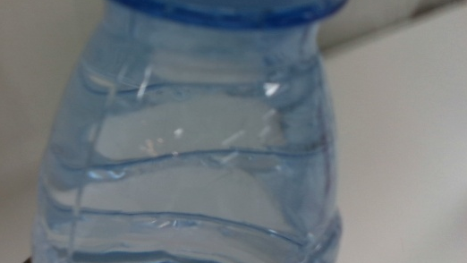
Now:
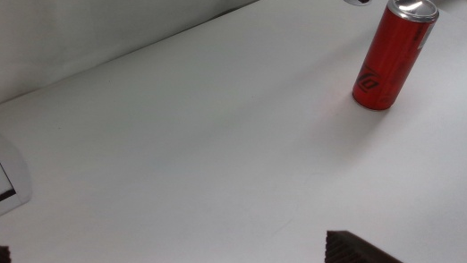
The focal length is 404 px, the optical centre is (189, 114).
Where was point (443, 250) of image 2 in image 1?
out of view
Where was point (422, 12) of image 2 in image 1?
out of view
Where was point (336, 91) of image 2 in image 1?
out of view
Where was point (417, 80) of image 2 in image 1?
out of view
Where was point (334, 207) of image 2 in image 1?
out of view
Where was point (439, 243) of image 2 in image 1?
out of view
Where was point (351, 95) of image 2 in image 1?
out of view
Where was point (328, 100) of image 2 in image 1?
out of view
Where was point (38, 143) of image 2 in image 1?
out of view
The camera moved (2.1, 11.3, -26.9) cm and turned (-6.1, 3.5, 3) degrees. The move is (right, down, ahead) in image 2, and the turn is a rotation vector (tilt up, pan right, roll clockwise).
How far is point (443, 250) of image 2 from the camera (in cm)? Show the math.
Match in image 1: out of view, so can't triangulate
Depth by eye ≈ 38.1 cm
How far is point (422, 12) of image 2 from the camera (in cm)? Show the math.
Match in image 1: out of view, so can't triangulate
Depth by eye ≈ 41.8 cm
